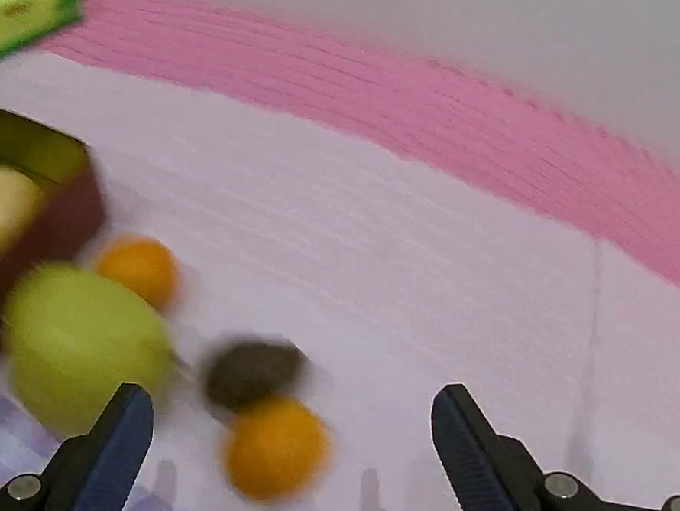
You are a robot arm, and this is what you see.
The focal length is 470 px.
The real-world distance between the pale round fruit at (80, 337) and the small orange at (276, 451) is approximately 7.6 cm.
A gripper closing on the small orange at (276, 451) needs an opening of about 3.5 cm.
